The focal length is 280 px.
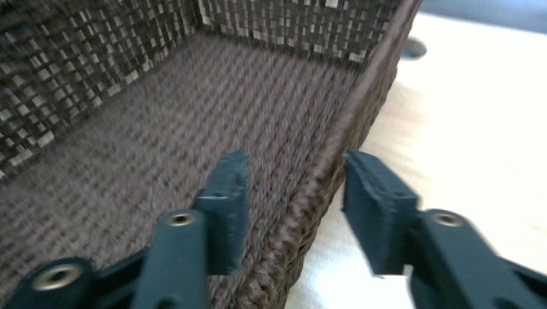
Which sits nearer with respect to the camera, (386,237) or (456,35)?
(386,237)

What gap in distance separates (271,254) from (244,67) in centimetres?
27.0

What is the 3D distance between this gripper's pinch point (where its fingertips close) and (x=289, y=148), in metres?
0.128

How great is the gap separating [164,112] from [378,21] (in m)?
0.225

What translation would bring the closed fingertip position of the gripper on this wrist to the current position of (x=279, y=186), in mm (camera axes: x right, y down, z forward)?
(-4, 18, 108)

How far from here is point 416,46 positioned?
1.083 ft

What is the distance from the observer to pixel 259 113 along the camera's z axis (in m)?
0.267

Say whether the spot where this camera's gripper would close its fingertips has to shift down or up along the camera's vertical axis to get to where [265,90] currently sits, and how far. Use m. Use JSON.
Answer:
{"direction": "up", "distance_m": 0.071}

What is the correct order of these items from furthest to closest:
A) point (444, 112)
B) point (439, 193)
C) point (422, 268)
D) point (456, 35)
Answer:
1. point (456, 35)
2. point (444, 112)
3. point (439, 193)
4. point (422, 268)

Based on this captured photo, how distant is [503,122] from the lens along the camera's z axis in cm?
25.4

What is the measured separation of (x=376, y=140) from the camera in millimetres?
252

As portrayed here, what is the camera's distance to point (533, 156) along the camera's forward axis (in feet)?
0.757

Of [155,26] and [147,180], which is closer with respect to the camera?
[147,180]

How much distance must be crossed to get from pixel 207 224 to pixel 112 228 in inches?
6.80

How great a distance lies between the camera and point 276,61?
314 millimetres

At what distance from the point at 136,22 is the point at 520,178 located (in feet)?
1.256

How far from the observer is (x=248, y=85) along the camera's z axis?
0.960 ft

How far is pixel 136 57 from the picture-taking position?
30.8 centimetres

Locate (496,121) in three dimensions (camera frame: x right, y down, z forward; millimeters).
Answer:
(205, -30, 255)

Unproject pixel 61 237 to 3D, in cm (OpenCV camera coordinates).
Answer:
(-15.8, 6.2, 20.8)

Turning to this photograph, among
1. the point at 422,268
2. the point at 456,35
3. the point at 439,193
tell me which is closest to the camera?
the point at 422,268

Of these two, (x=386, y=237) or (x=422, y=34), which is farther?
(x=422, y=34)

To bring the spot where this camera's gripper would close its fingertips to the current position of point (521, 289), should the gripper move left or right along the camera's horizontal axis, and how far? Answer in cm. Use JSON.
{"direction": "right", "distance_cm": 3.4}

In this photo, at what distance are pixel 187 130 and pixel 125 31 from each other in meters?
0.131

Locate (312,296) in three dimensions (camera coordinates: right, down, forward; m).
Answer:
(0.026, 0.093, 0.181)

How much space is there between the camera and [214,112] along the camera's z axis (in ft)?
0.894

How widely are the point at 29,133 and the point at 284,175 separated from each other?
0.233 metres
